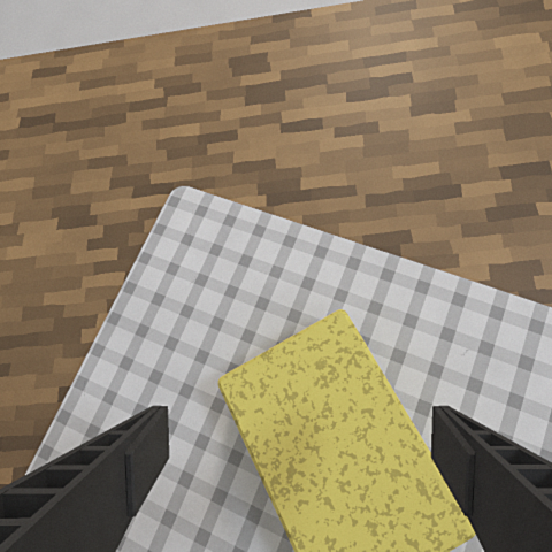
Shift needed to aim at the sponge, excluding any forward motion in cm? Answer in JSON. Positive means right and up.
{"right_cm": 1.8, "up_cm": -3.8}
Is pixel (x=322, y=546) on the gripper's line, within 3.1 centimeters? Answer in JSON.
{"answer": false}
From the wrist camera, does pixel (x=60, y=206) show up left or right of the gripper? Answer in JSON.
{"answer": "left"}
on the wrist cam picture how far up or down is pixel (x=60, y=206) from where the fingers aim
In cm, please. Answer in JSON. Count up as positive.
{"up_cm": 7.8}
Looking at the image, how far left or right of the fingertips is pixel (x=212, y=453) in cm? Answer in JSON. Positive means right.
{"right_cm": -4.9}
